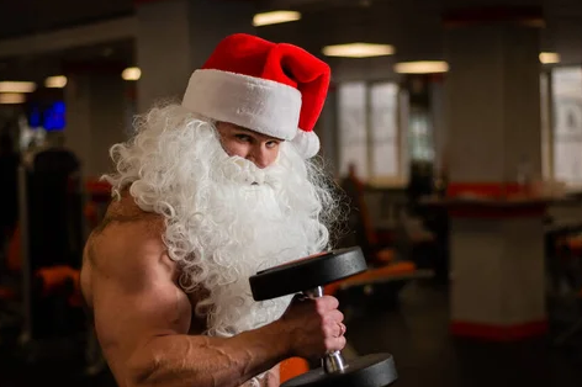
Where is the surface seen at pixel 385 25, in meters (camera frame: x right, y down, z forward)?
(0.83, -1.47, 8.14)

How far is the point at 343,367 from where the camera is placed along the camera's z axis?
1.51 m

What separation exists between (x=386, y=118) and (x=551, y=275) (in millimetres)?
6476

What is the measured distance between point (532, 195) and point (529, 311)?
94 centimetres

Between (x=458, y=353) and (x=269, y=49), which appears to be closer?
(x=269, y=49)

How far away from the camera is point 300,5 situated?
6.61 metres

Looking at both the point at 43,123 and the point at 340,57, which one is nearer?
the point at 340,57

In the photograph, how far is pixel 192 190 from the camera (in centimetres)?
166

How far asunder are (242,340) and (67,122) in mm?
10689

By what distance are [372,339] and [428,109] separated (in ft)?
23.5

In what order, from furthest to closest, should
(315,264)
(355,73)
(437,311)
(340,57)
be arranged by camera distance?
(355,73), (340,57), (437,311), (315,264)

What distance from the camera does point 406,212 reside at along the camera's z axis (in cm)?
1263

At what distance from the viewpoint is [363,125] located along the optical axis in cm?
1590

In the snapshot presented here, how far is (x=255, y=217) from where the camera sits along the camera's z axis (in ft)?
5.63

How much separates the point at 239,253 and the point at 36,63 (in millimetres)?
10035

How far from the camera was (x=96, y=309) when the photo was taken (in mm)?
1584

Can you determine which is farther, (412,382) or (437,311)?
(437,311)

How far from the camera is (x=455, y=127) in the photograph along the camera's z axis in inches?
294

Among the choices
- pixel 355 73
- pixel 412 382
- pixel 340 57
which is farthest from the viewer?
pixel 355 73

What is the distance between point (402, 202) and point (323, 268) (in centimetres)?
1161

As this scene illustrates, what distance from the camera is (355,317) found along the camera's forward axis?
27.8 feet

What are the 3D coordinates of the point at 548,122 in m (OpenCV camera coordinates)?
(3.82, -1.05, 13.73)

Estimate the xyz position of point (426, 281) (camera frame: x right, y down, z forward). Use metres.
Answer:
(1.55, 1.01, 10.60)
